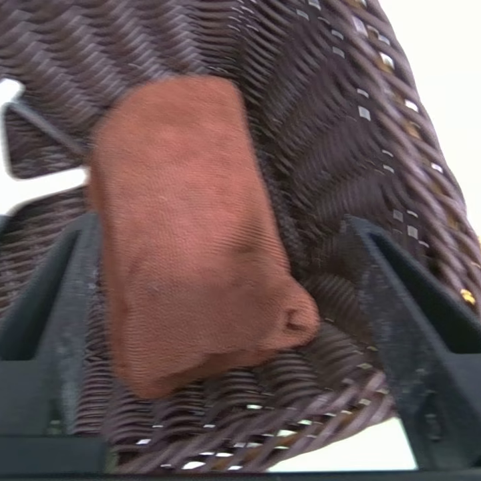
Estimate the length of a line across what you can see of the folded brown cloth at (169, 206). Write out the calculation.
True size ≈ 12.9 cm
Edge pixels: (129, 90), (226, 369)
Size in the image = √((226 − 129)² + (369 − 90)²) = 295 px
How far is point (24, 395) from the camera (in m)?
0.07
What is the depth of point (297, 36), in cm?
17.9
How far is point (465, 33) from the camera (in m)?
0.25
